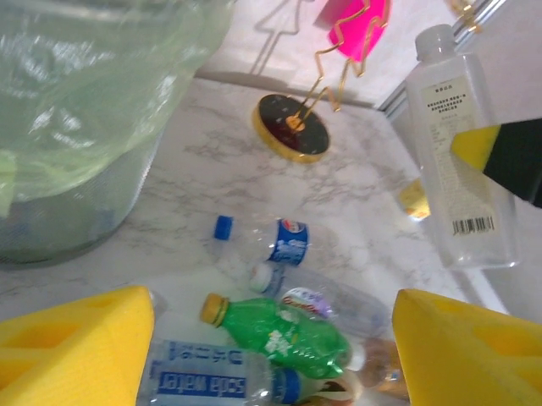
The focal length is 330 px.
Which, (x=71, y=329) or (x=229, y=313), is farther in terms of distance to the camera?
(x=229, y=313)

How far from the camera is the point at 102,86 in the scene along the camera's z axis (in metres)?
0.14

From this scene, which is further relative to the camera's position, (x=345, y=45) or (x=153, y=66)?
(x=345, y=45)

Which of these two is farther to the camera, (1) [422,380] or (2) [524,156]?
(2) [524,156]

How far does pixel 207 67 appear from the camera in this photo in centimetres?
60.4

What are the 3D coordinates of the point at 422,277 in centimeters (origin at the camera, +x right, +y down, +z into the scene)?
(26.1, 13.1, 56.4)

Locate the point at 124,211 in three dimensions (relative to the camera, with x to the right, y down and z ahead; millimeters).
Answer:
(-147, 10, 334)

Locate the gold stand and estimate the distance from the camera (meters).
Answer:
[292,127], 0.598 meters

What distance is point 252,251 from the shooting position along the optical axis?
418 mm

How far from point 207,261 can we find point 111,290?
0.361 feet

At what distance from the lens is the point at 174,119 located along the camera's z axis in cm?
50.6

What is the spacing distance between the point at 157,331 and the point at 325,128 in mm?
469

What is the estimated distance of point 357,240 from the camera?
1.780 feet

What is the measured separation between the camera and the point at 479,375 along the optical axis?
5.7 centimetres

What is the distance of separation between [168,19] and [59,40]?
0.05 meters

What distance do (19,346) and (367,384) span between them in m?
0.41

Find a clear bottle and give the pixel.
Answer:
[439,93]

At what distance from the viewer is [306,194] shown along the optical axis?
1.795ft

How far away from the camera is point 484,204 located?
25.1 cm
